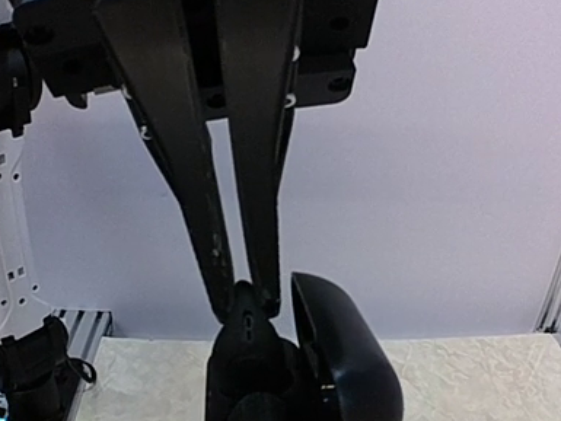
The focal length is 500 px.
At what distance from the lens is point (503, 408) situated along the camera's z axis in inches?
22.03

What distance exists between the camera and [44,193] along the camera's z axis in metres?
0.63

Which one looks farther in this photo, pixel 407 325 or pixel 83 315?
pixel 407 325

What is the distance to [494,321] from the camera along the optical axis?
76.8 cm

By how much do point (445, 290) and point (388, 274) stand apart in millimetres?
102

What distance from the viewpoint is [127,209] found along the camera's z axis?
2.123 ft

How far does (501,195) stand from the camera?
2.223 ft

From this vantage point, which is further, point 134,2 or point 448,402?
point 448,402

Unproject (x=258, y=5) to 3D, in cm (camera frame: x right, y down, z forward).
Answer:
(-0.5, -4.5, 10.3)

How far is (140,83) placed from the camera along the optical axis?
10.1 centimetres

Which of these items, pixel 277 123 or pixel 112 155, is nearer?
pixel 277 123

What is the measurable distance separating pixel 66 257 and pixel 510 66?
2.206 feet

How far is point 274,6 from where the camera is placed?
103 millimetres

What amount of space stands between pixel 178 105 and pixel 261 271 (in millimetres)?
39

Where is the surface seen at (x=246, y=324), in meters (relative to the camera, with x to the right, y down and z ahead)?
(-0.007, 0.024, 0.102)

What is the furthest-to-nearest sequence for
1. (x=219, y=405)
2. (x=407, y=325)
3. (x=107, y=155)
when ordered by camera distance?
(x=407, y=325) > (x=107, y=155) > (x=219, y=405)

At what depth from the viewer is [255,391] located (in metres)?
0.10

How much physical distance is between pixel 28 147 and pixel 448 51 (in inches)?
22.00

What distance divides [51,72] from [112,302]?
0.62 metres

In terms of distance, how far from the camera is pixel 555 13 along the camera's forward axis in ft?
1.89

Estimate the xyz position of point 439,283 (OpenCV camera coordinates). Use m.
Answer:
(0.243, 0.109, 0.728)

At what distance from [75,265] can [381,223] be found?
441 mm

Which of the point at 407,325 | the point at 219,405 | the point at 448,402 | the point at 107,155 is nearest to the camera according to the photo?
the point at 219,405
